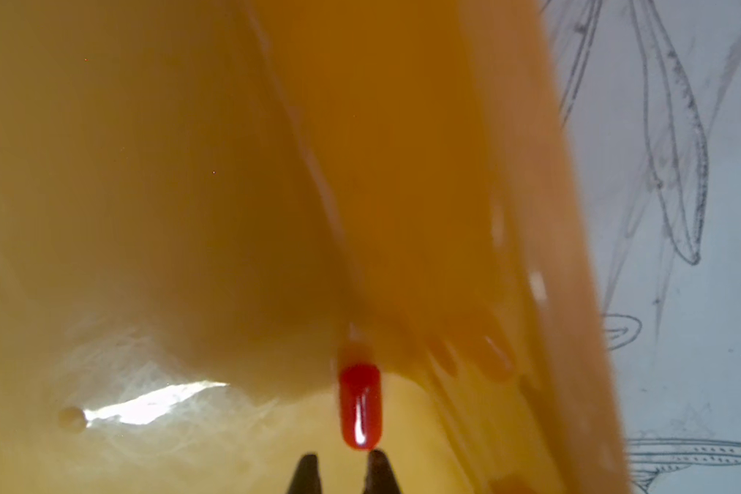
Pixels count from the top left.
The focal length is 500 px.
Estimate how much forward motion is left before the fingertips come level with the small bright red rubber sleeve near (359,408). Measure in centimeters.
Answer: 1.7 centimeters
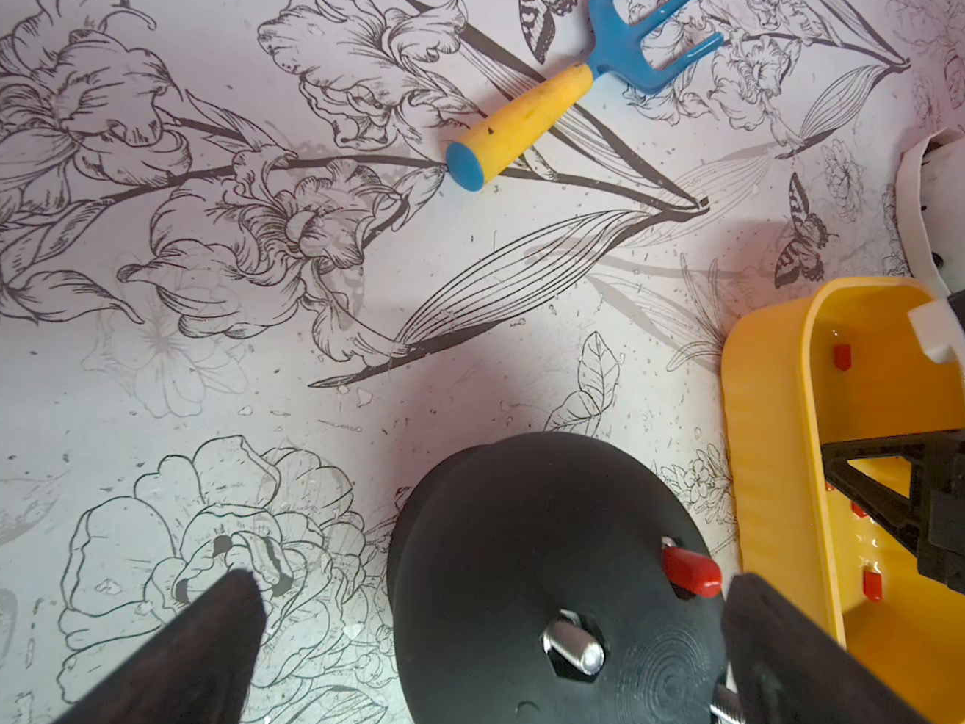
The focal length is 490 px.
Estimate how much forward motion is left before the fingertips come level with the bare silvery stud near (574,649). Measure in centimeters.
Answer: 1.6 centimeters
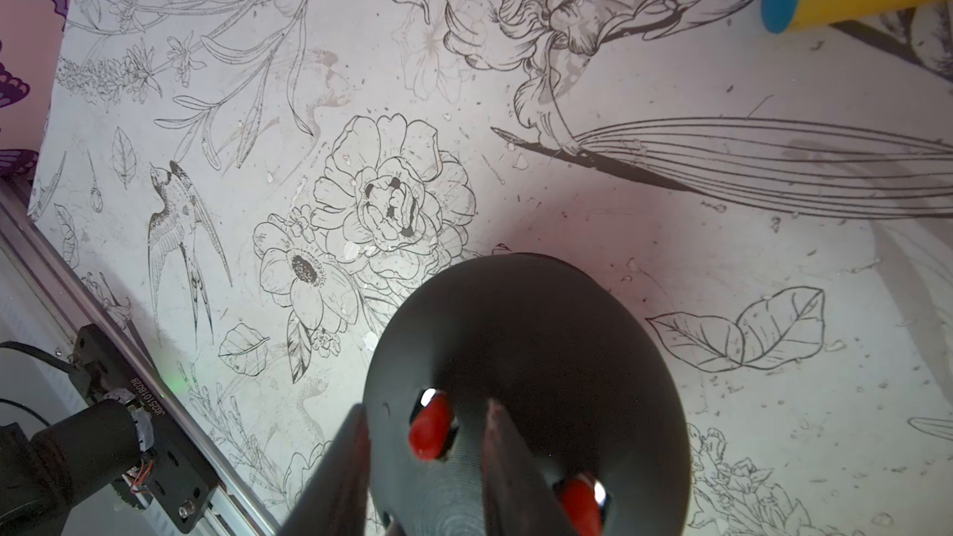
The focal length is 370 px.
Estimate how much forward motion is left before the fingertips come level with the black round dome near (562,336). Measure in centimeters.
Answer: 2.0 centimeters
